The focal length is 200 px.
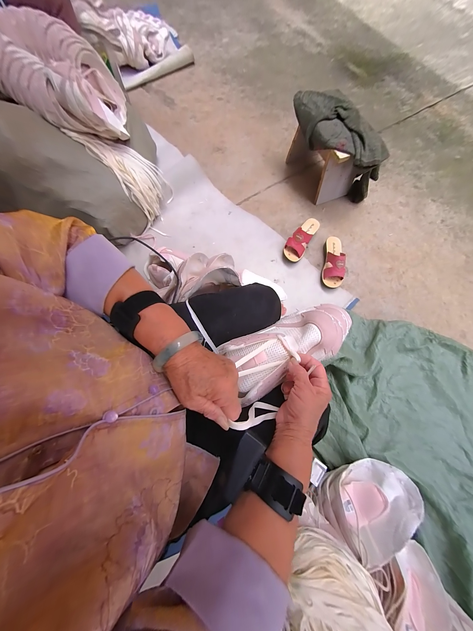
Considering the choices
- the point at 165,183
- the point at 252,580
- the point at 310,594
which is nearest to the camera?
the point at 252,580

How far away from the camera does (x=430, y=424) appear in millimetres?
678

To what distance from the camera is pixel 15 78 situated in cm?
59.1

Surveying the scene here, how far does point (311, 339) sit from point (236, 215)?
76.6cm

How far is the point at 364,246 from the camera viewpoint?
34.39 inches

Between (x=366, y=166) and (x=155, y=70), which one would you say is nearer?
(x=366, y=166)

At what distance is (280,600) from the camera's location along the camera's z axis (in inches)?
6.77

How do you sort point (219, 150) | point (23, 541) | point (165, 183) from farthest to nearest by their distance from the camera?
1. point (219, 150)
2. point (165, 183)
3. point (23, 541)

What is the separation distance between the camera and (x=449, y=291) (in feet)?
2.67

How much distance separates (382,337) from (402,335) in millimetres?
96

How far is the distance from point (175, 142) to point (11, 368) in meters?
1.36

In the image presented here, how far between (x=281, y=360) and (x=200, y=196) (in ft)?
2.94

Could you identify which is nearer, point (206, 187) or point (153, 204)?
point (153, 204)

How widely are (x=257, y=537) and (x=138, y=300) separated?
0.27 meters

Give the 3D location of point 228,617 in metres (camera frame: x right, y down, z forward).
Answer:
(-0.006, 0.231, 0.155)

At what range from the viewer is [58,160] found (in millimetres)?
647

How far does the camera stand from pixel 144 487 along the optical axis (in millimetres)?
198

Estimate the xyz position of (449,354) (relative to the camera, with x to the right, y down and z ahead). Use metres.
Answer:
(0.776, 0.143, 0.733)

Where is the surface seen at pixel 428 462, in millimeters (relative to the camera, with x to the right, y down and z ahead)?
(624, 476, 655)

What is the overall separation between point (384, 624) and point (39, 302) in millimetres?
783

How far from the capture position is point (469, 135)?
1.04 metres

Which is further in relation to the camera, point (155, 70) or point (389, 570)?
point (155, 70)

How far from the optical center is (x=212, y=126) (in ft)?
3.38
